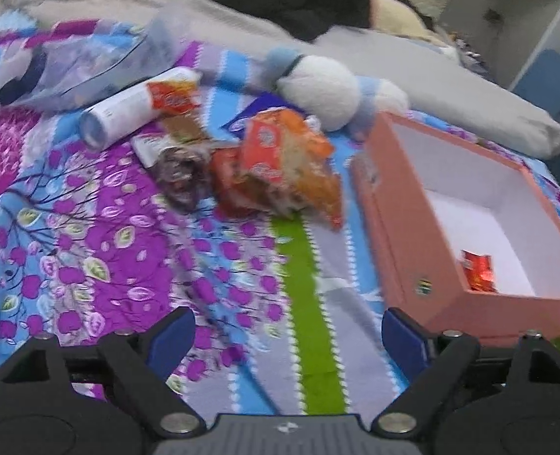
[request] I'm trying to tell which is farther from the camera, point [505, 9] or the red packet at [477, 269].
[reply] point [505, 9]
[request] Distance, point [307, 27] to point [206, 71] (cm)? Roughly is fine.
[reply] 34
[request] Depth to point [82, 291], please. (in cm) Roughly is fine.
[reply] 30
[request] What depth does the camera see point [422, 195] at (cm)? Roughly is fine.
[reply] 38
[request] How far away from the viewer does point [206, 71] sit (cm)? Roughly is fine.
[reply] 58
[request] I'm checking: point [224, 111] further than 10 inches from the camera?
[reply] yes
